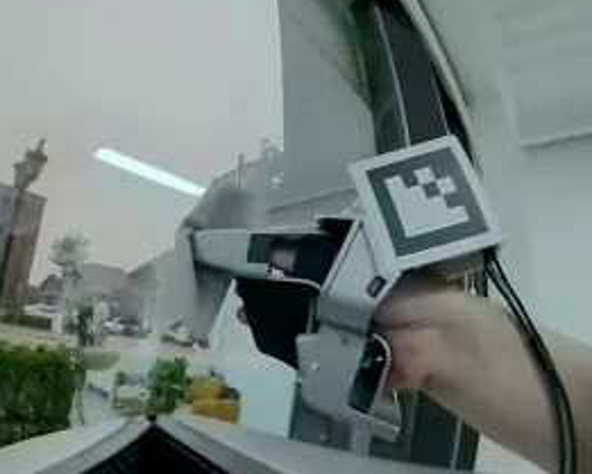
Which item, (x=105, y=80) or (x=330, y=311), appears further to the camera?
(x=105, y=80)

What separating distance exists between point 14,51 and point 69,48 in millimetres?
108

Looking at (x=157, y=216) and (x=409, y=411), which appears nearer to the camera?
(x=157, y=216)

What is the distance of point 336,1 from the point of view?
4.441 feet

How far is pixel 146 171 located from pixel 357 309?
562 millimetres

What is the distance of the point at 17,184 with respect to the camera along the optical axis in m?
0.413

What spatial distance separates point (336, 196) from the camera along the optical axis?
109.2cm

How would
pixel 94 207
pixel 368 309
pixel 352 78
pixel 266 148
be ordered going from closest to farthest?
pixel 368 309
pixel 94 207
pixel 266 148
pixel 352 78

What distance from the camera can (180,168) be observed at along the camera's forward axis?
0.684 metres

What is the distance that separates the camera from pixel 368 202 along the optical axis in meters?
0.188

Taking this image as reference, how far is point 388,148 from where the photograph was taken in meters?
1.177

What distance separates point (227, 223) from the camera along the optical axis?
235 millimetres

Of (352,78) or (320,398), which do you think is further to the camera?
(352,78)

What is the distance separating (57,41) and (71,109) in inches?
5.70

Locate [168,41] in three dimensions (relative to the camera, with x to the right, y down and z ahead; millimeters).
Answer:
(-253, -454, 693)

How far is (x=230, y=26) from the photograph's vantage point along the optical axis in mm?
859

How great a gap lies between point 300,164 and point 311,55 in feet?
1.394

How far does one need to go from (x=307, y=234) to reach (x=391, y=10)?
149.4cm

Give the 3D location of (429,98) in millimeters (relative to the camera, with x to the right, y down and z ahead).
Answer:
(459, -442, 1167)

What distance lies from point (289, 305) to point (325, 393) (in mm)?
56

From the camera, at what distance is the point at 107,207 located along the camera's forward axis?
549 millimetres

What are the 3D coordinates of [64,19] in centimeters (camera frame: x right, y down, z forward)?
(-39.7, -44.1, 49.2)

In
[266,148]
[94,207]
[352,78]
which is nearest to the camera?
[94,207]
